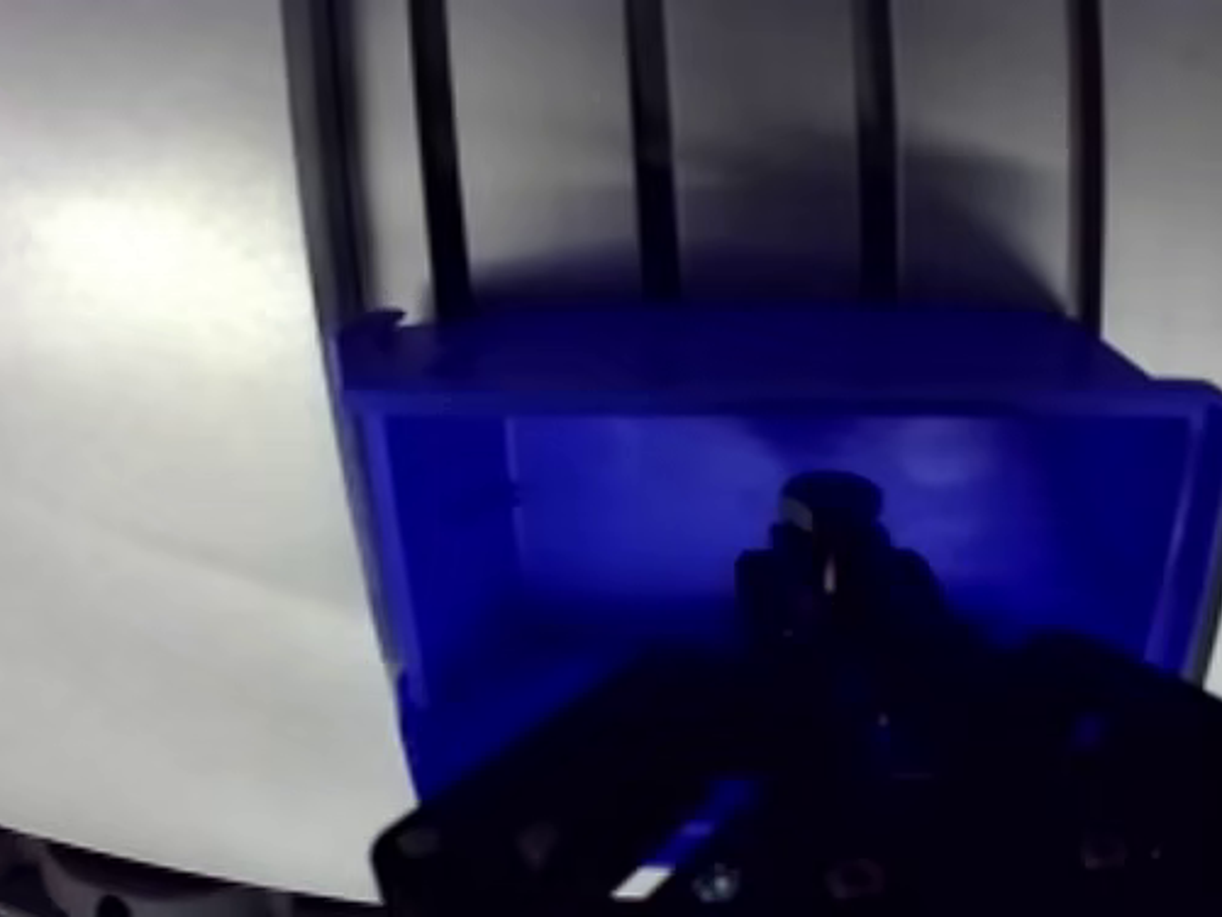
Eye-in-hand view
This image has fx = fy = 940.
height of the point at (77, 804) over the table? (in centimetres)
0.0 centimetres

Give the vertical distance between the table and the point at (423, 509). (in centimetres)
2.2 centimetres

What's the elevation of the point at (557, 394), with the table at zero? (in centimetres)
6.5 centimetres

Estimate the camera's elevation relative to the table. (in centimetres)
20.4 centimetres

